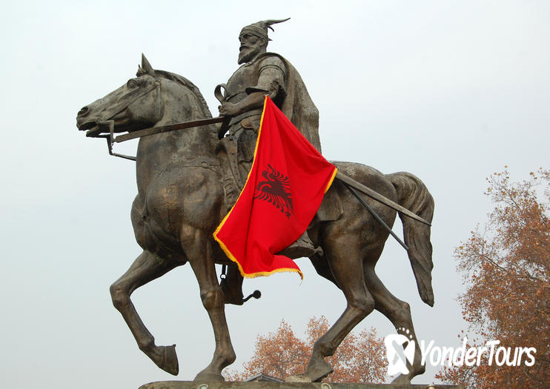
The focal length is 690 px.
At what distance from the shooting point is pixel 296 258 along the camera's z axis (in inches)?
281

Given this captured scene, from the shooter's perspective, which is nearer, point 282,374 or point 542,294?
point 542,294

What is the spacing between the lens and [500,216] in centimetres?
2289

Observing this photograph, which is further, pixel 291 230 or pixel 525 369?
pixel 525 369

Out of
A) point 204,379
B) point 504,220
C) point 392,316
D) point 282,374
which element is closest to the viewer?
point 204,379

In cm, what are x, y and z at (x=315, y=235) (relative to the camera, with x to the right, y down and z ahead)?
(42, 42, 717)

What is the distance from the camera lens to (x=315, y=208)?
6.98 meters

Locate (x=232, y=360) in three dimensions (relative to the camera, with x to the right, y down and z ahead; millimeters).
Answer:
(-398, 1551, 6477)

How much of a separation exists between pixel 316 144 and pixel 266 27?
1.58 meters

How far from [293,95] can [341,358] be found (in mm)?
25808

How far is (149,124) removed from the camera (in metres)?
7.16

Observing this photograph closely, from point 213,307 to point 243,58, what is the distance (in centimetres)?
297

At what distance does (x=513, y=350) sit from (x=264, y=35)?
14.6 m

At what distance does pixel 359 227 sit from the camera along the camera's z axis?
7215 mm

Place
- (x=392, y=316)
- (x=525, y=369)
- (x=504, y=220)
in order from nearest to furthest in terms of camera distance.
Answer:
(x=392, y=316) → (x=525, y=369) → (x=504, y=220)

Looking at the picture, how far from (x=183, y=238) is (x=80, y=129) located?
1609mm

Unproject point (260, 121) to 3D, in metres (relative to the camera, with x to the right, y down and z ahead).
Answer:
(-0.15, -0.74, 7.08)

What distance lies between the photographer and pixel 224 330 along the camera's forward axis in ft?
21.4

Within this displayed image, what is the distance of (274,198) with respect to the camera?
6.82 metres

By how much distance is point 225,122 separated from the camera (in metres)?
6.92

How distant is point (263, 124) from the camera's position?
696 centimetres

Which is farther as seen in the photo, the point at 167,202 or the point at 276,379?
the point at 276,379

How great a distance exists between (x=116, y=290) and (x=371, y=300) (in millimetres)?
2547
